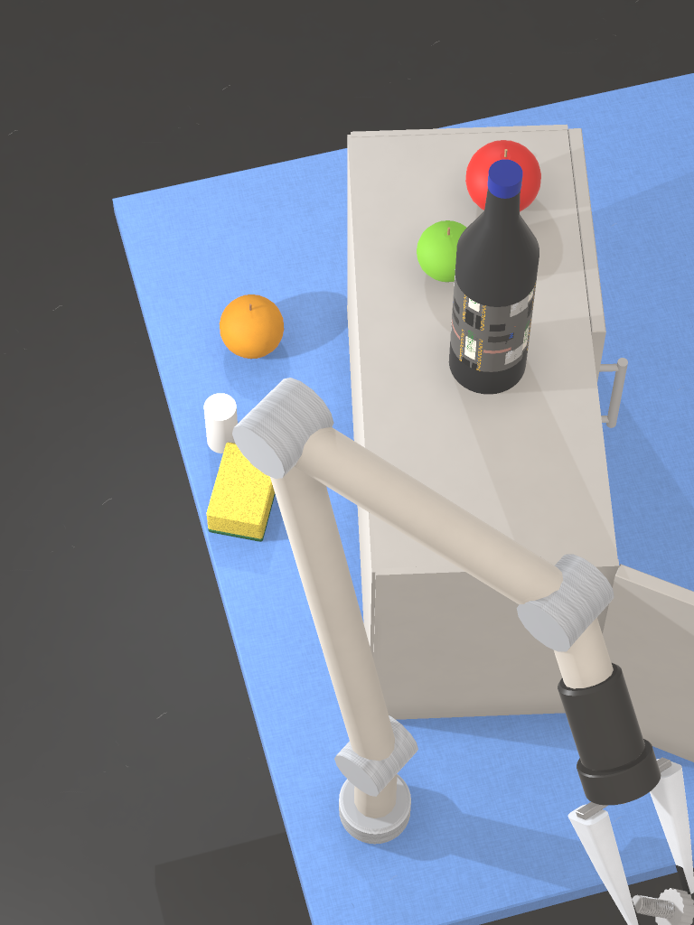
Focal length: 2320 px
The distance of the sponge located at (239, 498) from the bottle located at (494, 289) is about 0.53 m.
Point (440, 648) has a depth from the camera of 2.30 m.
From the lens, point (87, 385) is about 3.64 m away.
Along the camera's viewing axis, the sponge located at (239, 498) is 2.54 m out.
